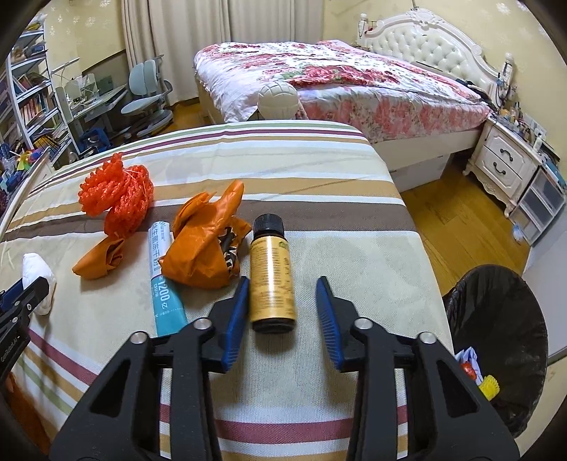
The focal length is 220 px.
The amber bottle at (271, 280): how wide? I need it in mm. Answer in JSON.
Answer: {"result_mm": 22}
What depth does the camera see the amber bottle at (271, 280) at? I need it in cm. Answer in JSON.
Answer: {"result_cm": 10.7}
